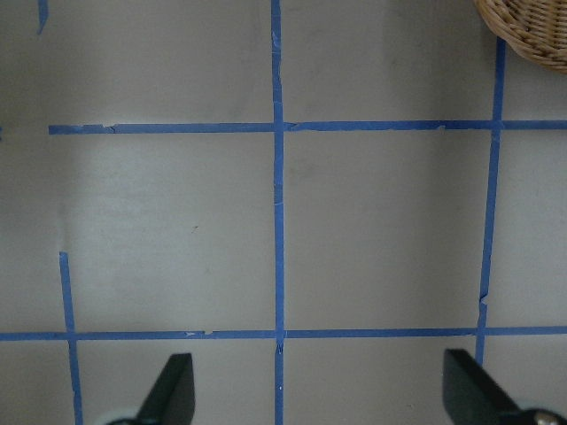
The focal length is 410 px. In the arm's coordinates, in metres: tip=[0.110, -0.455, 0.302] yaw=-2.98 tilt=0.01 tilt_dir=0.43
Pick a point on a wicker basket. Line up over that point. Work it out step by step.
Wicker basket: at (524, 17)
Spot straight below the gripper: (299, 238)
Offset right in the picture ≈ 0.235 m
Offset up in the picture ≈ 0.229 m
Picture right, in the arm's axes = (cos(yaw), sin(yaw)) = (cos(-2.98), sin(-2.98)) = (-0.987, -0.161)
Picture up, in the arm's axes = (-sin(yaw), cos(yaw)) = (0.161, -0.987)
Move = offset right × picture right + offset up × picture up = 0.235 × (-0.987, -0.161) + 0.229 × (0.161, -0.987) = (-0.195, -0.264) m
Target = tip + move = (0.110, -0.455) + (-0.195, -0.264) = (-0.085, -0.719) m
Length of the move = √((-0.195)² + (-0.264)²) = 0.328 m
Lined up before the move (within 0.02 m)? 0.328 ≥ 0.02, so no
